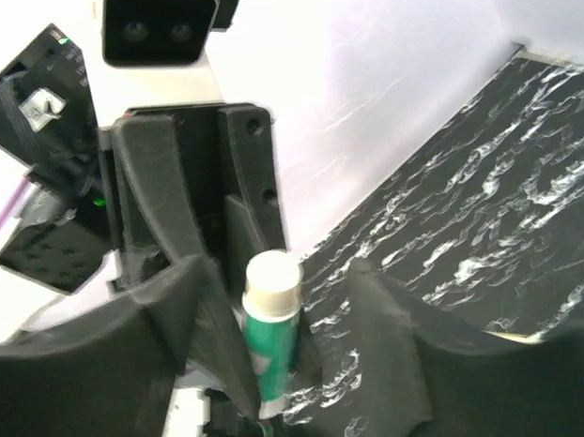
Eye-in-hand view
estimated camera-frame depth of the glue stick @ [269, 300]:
13 centimetres
